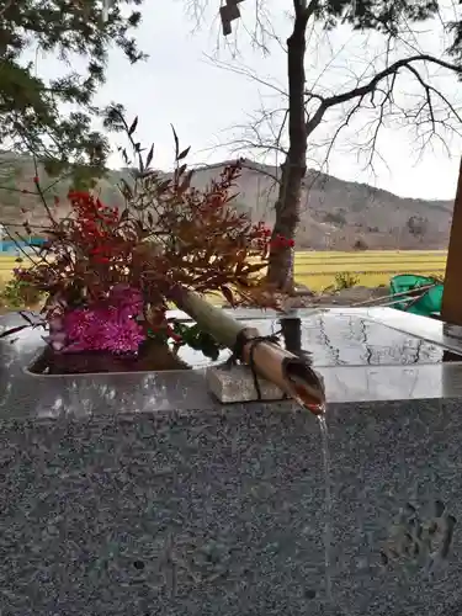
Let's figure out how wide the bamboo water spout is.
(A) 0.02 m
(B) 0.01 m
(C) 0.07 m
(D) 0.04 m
(C) 0.07 m
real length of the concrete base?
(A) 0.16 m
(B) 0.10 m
(A) 0.16 m
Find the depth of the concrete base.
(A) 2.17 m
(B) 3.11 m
(A) 2.17 m
